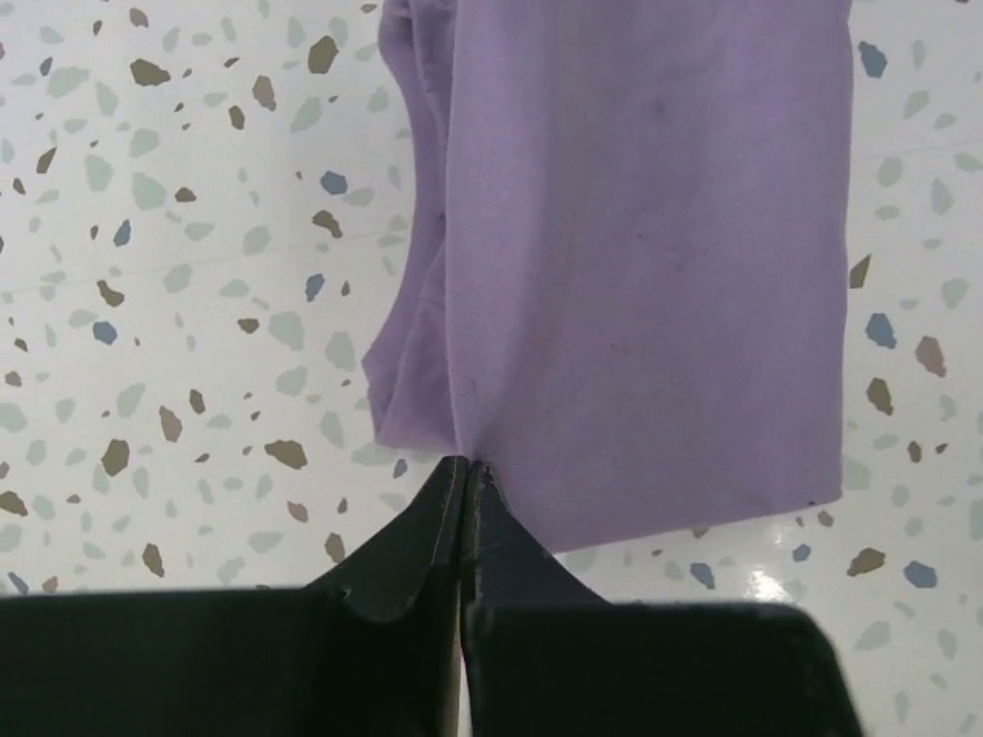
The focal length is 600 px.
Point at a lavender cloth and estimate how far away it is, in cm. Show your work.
Position in the image: (612, 329)
Edges: (407, 267), (844, 279)
Size in the image = sqrt((844 - 407)**2 + (279 - 267)**2) = 437 px
Physical size ~ 22.0 cm
Distance = focal length * physical size / size in the image = 600 * 22.0 / 437 = 30.2 cm
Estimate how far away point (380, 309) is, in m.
0.32
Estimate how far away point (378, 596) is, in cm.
7.0
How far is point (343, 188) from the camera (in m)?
0.32
